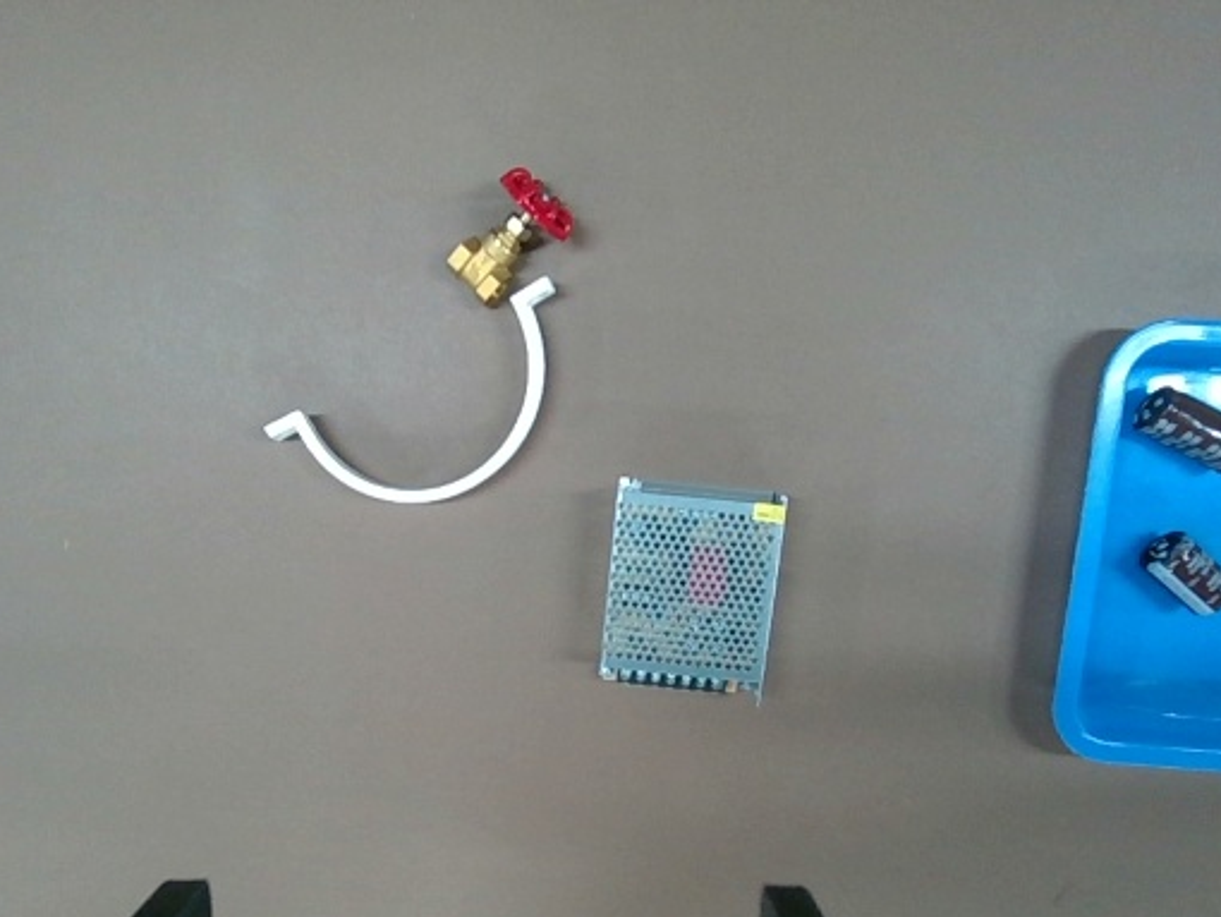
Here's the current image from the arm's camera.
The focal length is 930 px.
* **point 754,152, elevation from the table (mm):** 0
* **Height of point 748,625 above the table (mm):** 38
